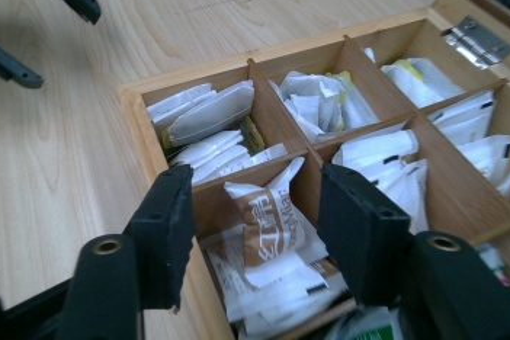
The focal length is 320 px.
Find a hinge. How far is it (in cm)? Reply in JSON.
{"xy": [470, 38], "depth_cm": 21.0}
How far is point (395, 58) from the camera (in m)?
0.243
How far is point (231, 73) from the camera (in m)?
0.188
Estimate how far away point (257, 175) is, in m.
0.155
